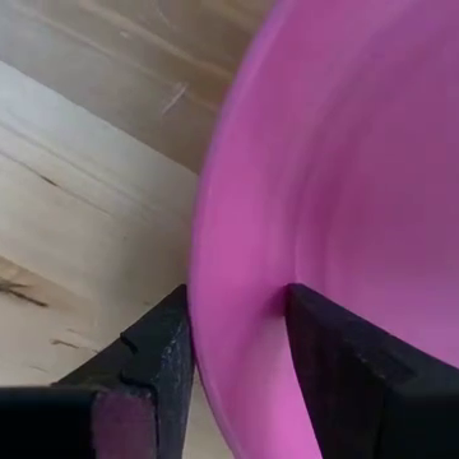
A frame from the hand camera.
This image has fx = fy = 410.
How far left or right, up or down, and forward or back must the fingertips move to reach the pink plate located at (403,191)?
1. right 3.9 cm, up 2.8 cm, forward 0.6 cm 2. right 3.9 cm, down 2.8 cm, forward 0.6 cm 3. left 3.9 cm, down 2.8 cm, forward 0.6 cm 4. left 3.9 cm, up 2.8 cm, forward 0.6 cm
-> 1.
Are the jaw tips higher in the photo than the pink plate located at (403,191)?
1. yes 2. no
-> 2.
